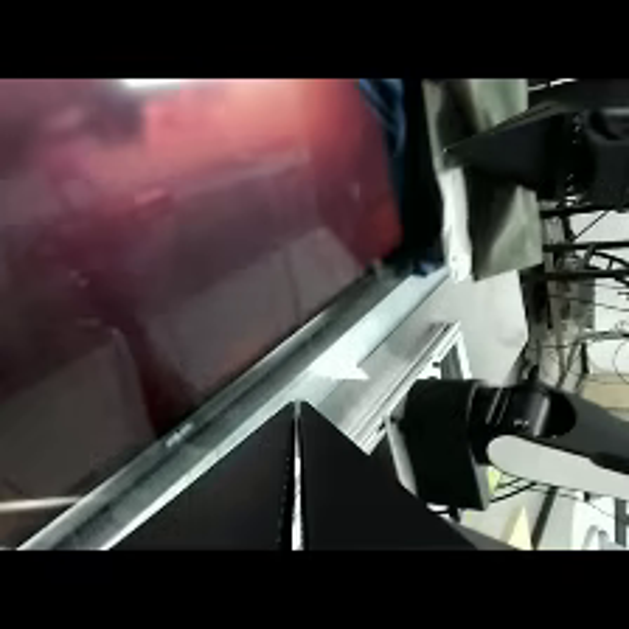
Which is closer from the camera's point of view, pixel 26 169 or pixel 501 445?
pixel 26 169

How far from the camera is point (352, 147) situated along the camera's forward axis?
0.681 m

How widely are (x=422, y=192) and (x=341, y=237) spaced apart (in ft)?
0.507

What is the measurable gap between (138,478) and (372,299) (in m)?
0.350

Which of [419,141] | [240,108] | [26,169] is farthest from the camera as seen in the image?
[419,141]

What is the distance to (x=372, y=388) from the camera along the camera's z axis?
686 millimetres

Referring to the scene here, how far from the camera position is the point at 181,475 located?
1.524ft

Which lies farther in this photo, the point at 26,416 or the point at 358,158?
the point at 358,158

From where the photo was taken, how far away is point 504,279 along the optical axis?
1.071 metres

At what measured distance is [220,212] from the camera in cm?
51.0

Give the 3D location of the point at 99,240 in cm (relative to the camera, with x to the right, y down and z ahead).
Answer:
(-11.9, -5.2, 41.3)

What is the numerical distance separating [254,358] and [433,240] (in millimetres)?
320

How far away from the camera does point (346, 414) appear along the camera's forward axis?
64.1 centimetres

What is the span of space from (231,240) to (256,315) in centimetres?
6.7

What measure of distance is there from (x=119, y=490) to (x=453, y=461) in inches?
15.04

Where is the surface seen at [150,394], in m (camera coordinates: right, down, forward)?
(-0.095, 0.046, 0.450)

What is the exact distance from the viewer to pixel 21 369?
0.368 meters

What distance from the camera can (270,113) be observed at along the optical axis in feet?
1.853

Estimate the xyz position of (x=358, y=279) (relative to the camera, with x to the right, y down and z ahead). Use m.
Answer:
(0.067, -0.048, 0.697)

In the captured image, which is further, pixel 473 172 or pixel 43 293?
pixel 473 172

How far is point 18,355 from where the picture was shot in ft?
1.201

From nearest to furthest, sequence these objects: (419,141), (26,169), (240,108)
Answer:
(26,169) < (240,108) < (419,141)

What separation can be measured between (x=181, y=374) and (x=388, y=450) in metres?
0.292
